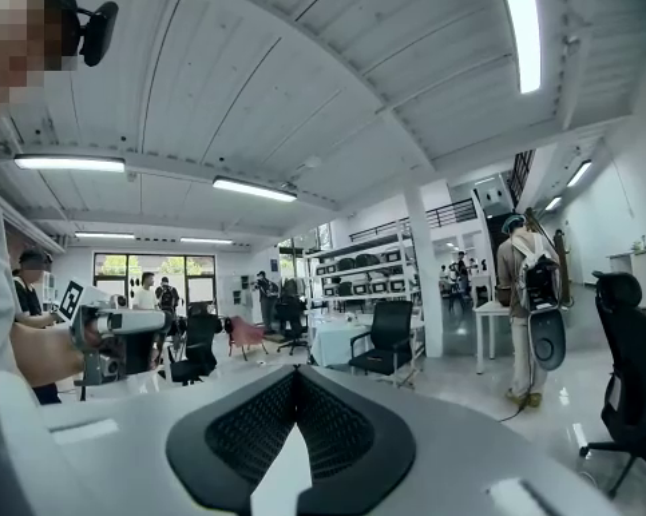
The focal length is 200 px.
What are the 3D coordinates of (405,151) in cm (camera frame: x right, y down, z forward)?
(118.8, -149.6, 262.6)

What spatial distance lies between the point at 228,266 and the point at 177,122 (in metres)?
4.030

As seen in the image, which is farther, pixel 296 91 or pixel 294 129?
pixel 294 129

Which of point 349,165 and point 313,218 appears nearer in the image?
point 349,165

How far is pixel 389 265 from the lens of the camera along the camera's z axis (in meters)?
2.887

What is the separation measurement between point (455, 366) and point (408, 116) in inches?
120.53

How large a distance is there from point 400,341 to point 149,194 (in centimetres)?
398.8

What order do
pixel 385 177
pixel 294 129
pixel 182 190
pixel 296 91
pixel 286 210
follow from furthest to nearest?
pixel 286 210 > pixel 385 177 > pixel 182 190 > pixel 294 129 > pixel 296 91

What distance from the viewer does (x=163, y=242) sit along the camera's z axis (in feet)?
14.335

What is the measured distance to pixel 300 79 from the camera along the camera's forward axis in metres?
1.407

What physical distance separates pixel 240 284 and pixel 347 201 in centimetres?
347.9

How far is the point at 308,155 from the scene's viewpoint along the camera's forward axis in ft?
8.306

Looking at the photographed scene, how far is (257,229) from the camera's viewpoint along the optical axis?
4.727 meters

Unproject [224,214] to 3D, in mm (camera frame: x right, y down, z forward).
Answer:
(-2037, -926, 3855)

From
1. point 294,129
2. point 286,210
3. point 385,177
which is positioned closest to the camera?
point 294,129

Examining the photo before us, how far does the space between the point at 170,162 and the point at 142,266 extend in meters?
3.906

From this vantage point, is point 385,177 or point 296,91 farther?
point 385,177

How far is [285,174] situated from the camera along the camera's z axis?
2886 millimetres

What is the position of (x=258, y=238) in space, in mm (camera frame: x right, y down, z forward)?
(-1650, -514, 5036)

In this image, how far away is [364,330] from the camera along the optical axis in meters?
2.472

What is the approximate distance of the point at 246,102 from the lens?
1530 millimetres

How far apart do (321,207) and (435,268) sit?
7.332 feet

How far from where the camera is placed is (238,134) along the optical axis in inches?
74.93
